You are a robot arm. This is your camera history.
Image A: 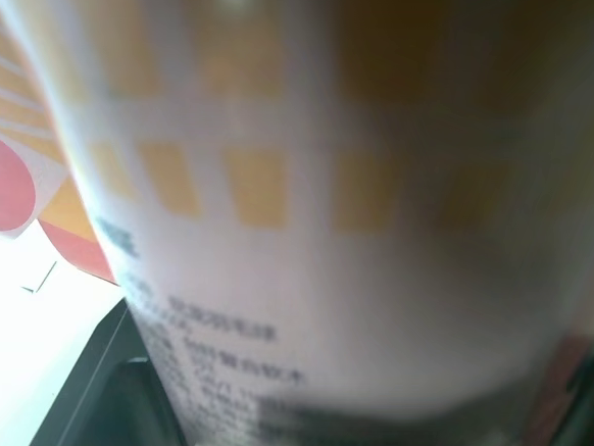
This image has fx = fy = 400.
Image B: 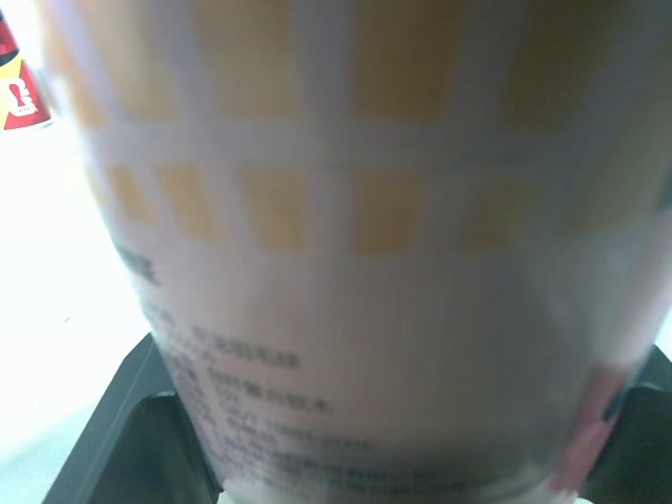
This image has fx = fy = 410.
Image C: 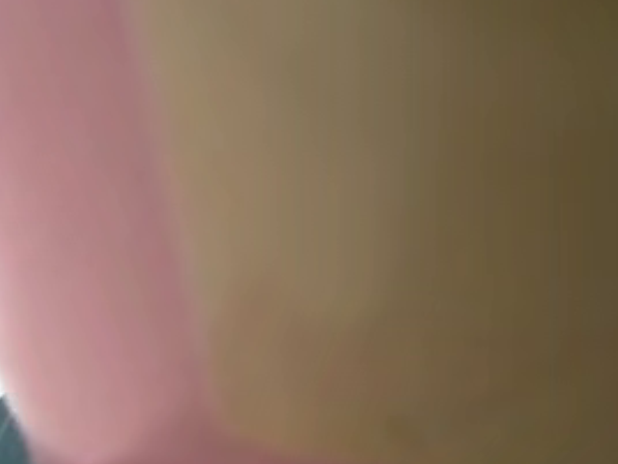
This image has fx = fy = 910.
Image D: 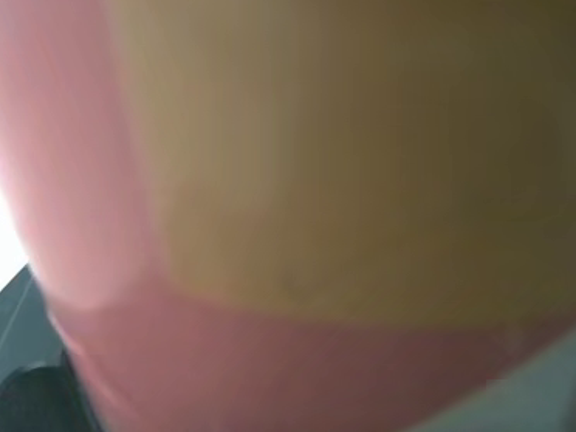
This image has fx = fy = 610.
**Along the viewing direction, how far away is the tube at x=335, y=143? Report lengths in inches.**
~1.6 inches

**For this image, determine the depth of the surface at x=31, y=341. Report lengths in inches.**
~2.5 inches

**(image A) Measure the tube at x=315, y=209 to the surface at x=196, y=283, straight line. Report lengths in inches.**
~0.8 inches

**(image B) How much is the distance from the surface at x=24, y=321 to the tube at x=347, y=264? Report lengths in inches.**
~6.9 inches

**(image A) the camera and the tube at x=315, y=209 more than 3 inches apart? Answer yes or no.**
No

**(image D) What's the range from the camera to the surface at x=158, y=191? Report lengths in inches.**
~1.9 inches

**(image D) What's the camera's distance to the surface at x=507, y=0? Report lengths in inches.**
~1.4 inches

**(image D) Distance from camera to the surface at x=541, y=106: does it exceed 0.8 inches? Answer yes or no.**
Yes

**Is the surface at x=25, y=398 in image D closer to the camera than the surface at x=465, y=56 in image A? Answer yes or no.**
No

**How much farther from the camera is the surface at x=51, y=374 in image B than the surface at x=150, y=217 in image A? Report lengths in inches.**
3.4 inches

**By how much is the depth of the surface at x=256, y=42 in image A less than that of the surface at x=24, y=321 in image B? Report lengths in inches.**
4.9 inches

